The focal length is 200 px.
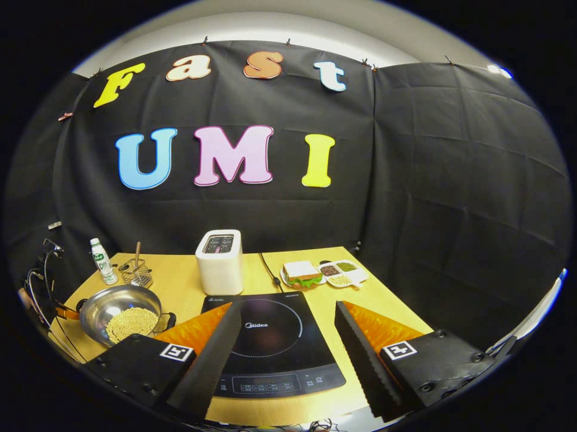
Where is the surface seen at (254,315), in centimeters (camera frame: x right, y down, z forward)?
(-7.9, 26.3, 39.3)

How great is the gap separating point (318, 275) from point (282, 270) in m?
0.155

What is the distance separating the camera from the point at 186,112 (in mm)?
700

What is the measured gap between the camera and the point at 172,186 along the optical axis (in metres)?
0.780

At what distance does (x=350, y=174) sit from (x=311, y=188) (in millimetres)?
261

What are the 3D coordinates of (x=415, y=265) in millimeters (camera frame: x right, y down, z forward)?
(656, 284, 810)

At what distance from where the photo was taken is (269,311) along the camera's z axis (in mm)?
412

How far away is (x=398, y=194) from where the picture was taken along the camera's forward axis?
2.986 feet

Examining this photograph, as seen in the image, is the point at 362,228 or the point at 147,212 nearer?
the point at 147,212

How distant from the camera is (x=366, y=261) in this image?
44.15 inches

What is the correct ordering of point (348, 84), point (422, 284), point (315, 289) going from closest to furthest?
point (315, 289)
point (422, 284)
point (348, 84)

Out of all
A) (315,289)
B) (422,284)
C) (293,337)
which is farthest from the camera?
(422,284)

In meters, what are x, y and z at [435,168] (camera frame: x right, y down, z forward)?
(0.697, -0.260, 0.696)

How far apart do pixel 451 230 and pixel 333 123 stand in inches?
34.03

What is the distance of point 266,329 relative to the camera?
34.9 centimetres

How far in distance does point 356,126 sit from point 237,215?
0.882m

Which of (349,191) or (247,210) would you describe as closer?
(247,210)

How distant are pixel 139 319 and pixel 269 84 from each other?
1221 mm

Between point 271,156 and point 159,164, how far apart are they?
549 millimetres

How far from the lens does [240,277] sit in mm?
556

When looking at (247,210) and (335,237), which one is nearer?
(247,210)

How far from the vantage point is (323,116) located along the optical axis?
0.908m

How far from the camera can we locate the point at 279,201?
96.6 cm
